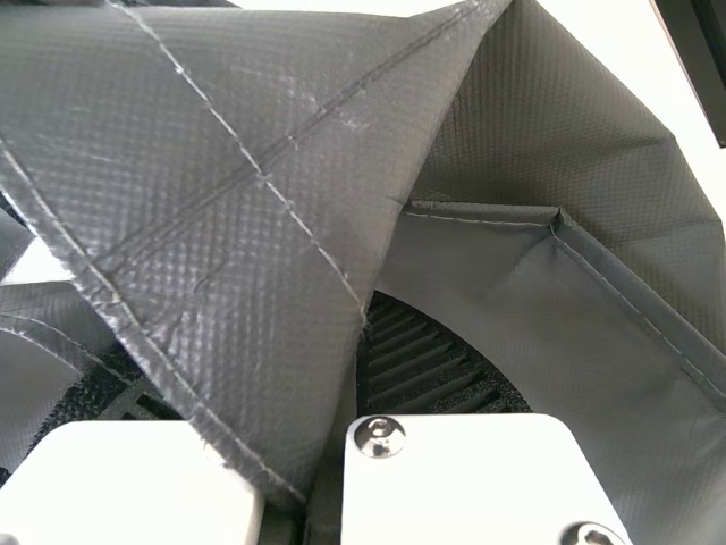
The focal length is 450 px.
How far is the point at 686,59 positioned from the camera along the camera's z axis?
29.6 cm

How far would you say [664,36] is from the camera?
0.946 ft

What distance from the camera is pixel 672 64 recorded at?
0.994ft

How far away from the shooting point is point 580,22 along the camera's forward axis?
30.0 centimetres

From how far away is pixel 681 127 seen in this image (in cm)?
34.6

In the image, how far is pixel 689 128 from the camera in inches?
13.53
